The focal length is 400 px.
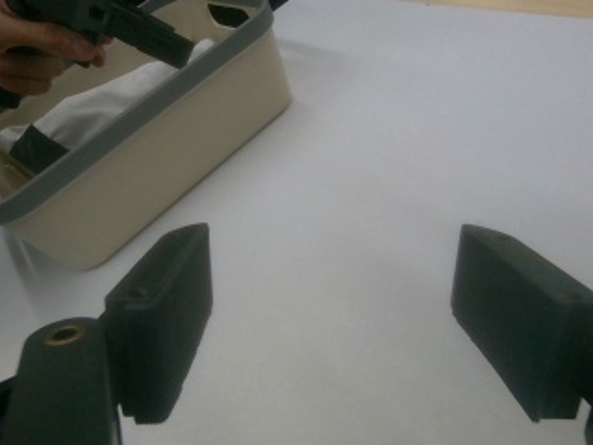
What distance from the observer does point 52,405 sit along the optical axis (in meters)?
0.051

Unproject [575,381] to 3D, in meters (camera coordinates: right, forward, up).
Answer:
(0.048, 0.069, -0.027)

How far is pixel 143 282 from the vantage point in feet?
0.240

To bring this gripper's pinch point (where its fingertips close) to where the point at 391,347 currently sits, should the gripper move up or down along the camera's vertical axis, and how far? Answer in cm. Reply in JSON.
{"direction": "down", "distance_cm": 5.8}

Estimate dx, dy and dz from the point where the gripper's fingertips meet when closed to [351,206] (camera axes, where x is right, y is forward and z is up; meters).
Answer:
(0.028, 0.162, 0.017)

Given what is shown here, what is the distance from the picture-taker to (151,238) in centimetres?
31.8

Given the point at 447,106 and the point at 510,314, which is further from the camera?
the point at 447,106

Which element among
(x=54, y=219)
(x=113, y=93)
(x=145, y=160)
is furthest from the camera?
(x=113, y=93)

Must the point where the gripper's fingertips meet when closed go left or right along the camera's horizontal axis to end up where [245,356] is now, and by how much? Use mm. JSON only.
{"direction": "left", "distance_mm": 38}

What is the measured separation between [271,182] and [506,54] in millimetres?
216

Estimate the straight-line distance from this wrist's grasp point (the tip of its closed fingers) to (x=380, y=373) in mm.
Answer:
117

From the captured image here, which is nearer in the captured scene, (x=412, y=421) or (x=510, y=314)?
(x=510, y=314)

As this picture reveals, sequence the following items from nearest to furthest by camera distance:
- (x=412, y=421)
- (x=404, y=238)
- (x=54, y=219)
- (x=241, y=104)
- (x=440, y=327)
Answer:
(x=412, y=421)
(x=440, y=327)
(x=404, y=238)
(x=54, y=219)
(x=241, y=104)

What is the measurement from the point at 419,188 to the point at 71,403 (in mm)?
246

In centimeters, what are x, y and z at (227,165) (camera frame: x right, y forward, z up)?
(-6.0, 34.6, 4.8)

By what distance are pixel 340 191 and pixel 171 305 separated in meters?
0.224

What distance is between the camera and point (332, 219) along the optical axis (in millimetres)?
272

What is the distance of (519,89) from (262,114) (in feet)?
0.665

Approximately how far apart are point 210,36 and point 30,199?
27.0 centimetres

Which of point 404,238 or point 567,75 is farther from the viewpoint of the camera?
point 567,75

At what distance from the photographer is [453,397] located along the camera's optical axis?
183mm

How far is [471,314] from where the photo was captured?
93 millimetres

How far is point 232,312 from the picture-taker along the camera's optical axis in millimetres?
251

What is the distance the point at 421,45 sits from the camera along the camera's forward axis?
370 millimetres

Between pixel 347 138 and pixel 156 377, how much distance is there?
276 millimetres

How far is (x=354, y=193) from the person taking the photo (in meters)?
0.281

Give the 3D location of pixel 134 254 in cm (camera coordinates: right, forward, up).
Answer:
(-12.6, 31.3, -2.5)
